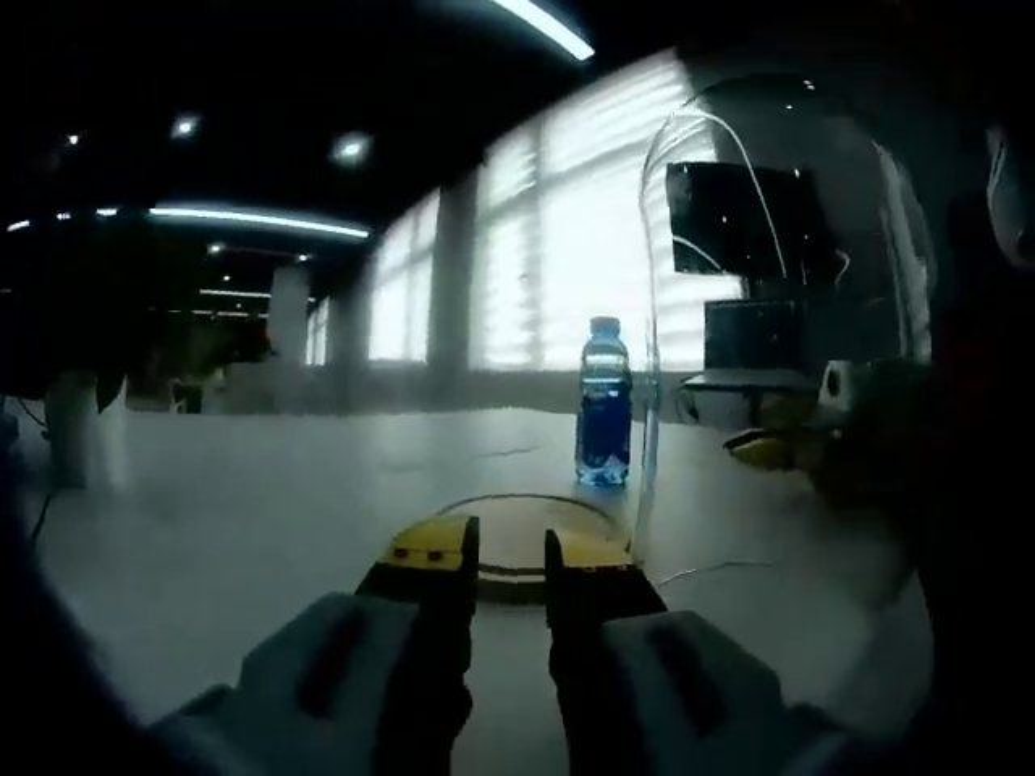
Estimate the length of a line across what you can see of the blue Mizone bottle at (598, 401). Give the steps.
Physical span ≈ 6.7 cm
Opposite edges: (578, 401), (632, 403)
Span in the image = √((632 - 578)² + (403 - 401)²) = 54 px
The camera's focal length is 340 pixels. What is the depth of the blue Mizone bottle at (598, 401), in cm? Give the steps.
Distance = focal length · physical span / span in the image = 340 · 6.7 / 54 = 42.2 cm
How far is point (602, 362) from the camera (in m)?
0.409
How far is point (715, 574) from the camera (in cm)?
18.4
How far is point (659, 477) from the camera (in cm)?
44.1
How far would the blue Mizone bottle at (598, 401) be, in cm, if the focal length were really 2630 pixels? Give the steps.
Distance = focal length · physical span / span in the image = 2630 · 6.7 / 54 = 326.3 cm
